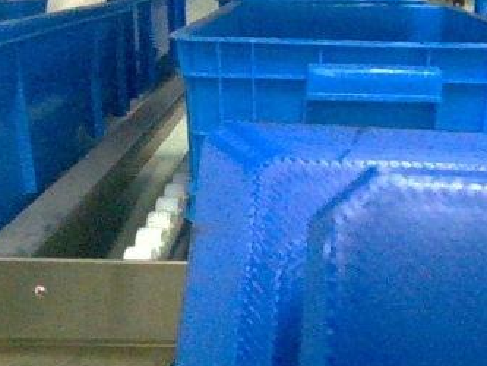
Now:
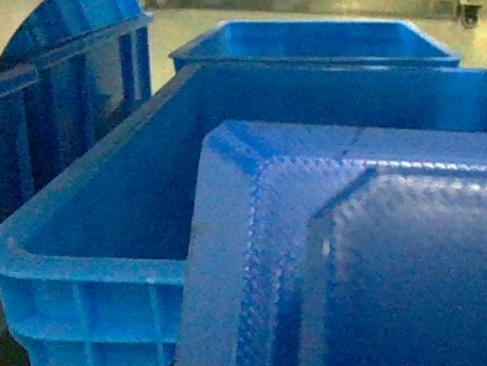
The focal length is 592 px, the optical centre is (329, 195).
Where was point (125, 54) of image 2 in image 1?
[170, 10]
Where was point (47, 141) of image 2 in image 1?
[129, 58]
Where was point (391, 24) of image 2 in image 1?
out of view
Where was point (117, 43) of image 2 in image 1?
[166, 0]
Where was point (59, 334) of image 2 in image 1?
[207, 71]
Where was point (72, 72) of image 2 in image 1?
[141, 14]
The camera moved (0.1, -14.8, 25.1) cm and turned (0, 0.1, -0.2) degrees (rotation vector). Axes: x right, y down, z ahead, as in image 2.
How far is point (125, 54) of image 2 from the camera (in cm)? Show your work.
Match in image 1: (170, 10)
Lens distortion: small
Without the rotation = (170, 10) rotated by (0, -0.1, 0.2) degrees = (170, 9)
Disparity in x = 170 - 125 = 45 px
Pixels from centre = 170 - 329 = -159 px
Depth = (focal length * move right - pixels from centre * move ahead) / disparity = (592 * 0.1 - (-159) * 25.1) / 45 = (59.2 - (-3990.9)) / 45 = 4050.1 / 45 = 90.0 cm
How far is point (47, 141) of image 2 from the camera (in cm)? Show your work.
Match in image 1: (129, 58)
Lens distortion: small
Without the rotation = (129, 58) rotated by (0, -0.1, 0.2) degrees = (128, 57)
Disparity in y = 57 - 141 = -84 px
Pixels from centre = 57 - 195 = -138 px
Depth = (focal length * move down - pixels from centre * move ahead) / disparity = (592 * (-14.8) - (-138) * 25.1) / (-84) = (-8761.6 - (-3463.8)) / (-84) = -5297.8 / (-84) = 63.1 cm
